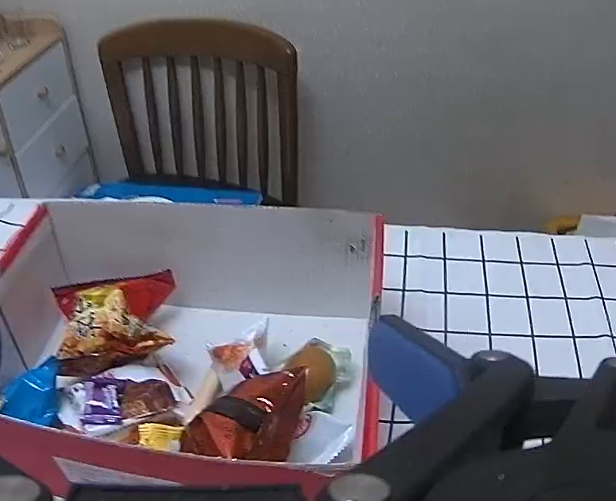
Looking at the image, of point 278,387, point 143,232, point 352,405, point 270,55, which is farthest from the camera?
point 270,55

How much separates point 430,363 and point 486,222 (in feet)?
4.275

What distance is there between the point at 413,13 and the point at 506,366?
3.609ft

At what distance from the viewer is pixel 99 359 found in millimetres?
407

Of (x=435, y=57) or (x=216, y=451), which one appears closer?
(x=216, y=451)

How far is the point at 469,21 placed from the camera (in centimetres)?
107.4

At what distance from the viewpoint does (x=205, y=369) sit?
45.2 centimetres

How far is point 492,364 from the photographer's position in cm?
9.7

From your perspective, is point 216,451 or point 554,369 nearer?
point 216,451

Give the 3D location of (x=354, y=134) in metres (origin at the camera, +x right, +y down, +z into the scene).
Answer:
(0.102, -0.243, 1.245)

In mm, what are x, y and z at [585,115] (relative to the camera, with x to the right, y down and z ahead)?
(616, -269, 1170)

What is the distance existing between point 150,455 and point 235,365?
12.2cm

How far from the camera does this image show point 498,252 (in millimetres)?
555

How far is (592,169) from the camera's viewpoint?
124.5 cm

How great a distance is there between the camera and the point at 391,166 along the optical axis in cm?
128.5

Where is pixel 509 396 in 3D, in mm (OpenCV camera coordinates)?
(31, 22, 85)

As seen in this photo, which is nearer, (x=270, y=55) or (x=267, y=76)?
(x=270, y=55)

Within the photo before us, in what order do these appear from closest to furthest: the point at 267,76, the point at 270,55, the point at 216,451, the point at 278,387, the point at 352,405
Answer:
the point at 216,451
the point at 278,387
the point at 352,405
the point at 270,55
the point at 267,76

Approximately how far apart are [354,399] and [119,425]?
168 millimetres

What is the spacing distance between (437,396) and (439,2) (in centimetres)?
109.2

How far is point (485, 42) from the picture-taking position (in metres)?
1.097

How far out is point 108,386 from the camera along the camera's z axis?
39.0cm

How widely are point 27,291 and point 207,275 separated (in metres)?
0.146
